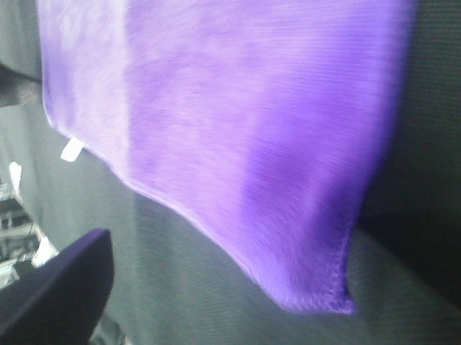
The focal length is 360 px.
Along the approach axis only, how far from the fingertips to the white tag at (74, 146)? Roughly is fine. 17 cm ahead.
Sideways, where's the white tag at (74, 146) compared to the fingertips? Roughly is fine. It's 12 cm left.
